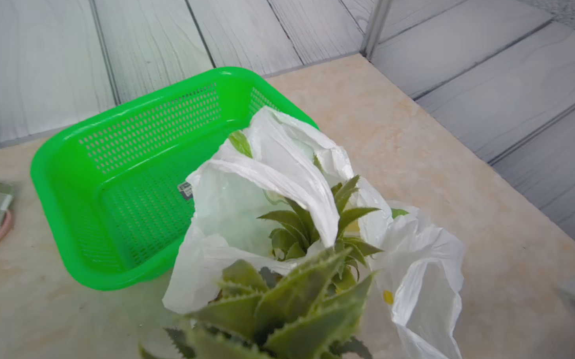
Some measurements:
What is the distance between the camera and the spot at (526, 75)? In camera coordinates, the spot at (526, 75) has a depth of 52.6 centimetres.
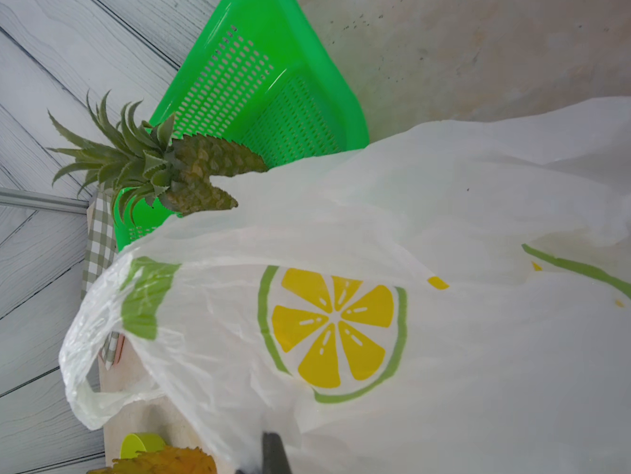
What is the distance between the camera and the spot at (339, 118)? In camera coordinates, the spot at (339, 118) has a depth of 24.2 centimetres.
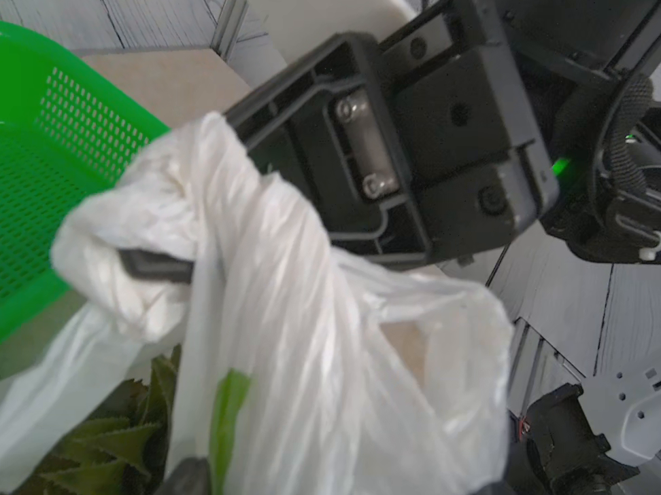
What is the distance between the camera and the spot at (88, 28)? In camera coordinates, the spot at (88, 28) has a depth of 61.5 centimetres.
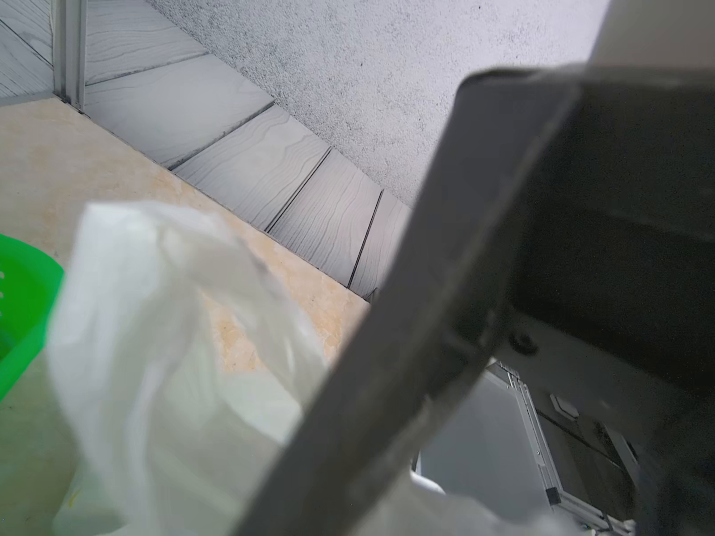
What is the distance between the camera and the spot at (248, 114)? In camera coordinates, the spot at (248, 114) has a depth of 58.0 centimetres.
